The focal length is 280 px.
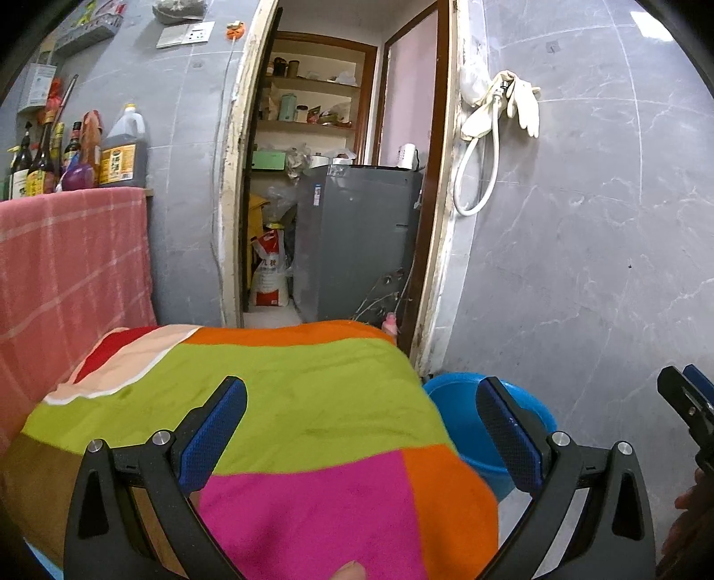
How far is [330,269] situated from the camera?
1212mm

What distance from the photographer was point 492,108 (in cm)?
62.3

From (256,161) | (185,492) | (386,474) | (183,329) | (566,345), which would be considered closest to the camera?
(185,492)

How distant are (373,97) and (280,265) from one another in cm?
142.9

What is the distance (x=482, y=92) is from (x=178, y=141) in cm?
91.9

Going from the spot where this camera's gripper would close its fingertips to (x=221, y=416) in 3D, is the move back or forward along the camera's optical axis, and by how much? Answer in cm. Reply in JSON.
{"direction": "back", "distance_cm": 4.6}

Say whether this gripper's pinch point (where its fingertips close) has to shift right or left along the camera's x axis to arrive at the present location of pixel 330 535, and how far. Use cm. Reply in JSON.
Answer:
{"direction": "left", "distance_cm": 2.0}

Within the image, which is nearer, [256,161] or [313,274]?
[313,274]

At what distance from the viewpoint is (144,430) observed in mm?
182

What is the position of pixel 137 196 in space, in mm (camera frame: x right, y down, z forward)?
(-510, -239, 441)

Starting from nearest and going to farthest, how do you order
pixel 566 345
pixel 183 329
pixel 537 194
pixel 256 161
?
pixel 183 329 → pixel 566 345 → pixel 537 194 → pixel 256 161

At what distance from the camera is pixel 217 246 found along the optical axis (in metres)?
0.678

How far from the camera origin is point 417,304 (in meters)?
1.069

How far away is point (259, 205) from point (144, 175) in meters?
1.028

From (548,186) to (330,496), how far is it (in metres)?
0.865

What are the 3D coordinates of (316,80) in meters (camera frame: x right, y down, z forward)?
(-0.315, -1.623, 1.520)

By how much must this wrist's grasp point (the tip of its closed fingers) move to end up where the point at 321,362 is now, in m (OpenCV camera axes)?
(-0.047, 0.045, 0.216)

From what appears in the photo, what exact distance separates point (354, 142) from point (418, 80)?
765 millimetres

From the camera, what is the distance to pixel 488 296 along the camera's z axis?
885mm

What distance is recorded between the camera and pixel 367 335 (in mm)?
416

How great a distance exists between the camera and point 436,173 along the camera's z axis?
89.1 centimetres

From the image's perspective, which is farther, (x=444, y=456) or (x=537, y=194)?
(x=537, y=194)

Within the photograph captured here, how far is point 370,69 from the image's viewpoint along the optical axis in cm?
156.2

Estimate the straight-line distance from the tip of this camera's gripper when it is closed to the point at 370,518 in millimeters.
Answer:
128

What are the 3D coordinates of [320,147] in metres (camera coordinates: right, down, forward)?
(-0.289, -1.159, 1.824)

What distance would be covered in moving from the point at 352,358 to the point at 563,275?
634 mm

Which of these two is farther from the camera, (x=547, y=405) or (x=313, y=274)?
(x=313, y=274)
